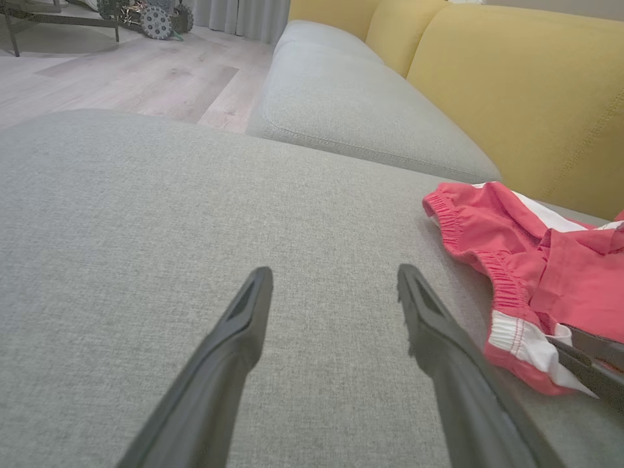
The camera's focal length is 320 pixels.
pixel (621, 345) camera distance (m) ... 0.173
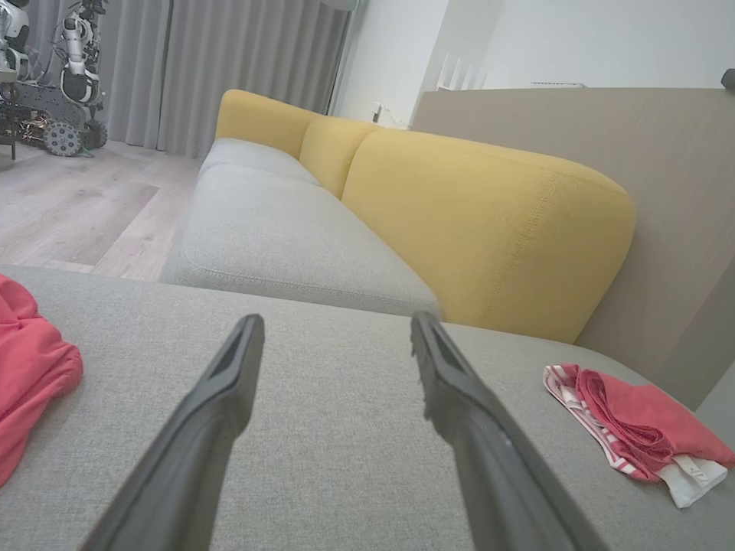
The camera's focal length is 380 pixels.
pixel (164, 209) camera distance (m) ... 1.831
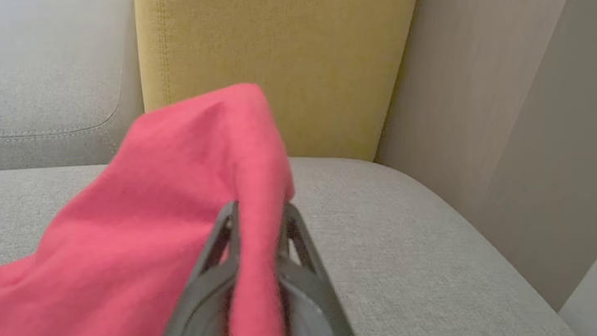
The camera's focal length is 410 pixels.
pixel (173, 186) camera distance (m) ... 0.117
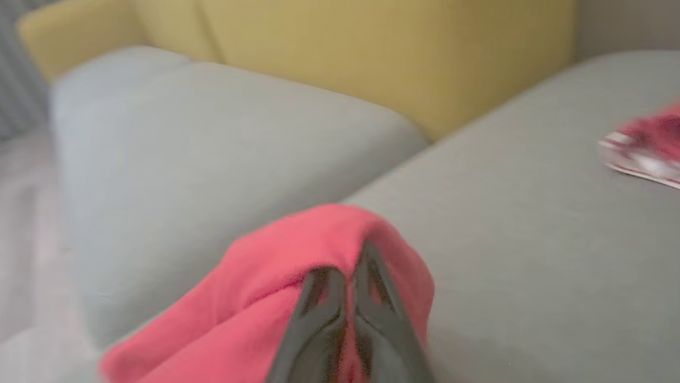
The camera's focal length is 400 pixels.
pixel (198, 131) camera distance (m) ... 0.755
